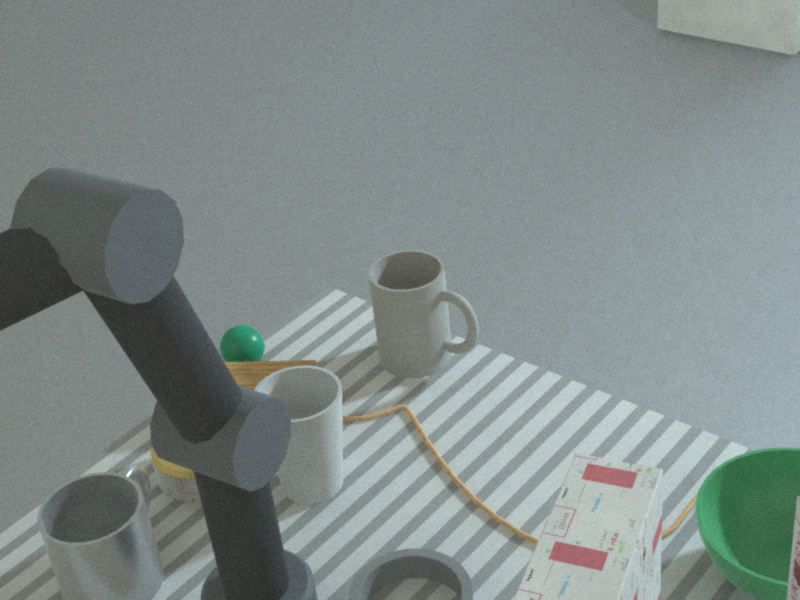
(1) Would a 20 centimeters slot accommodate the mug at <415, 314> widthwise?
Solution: yes
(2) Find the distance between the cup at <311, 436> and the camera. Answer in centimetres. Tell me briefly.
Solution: 101.5 centimeters from the camera.
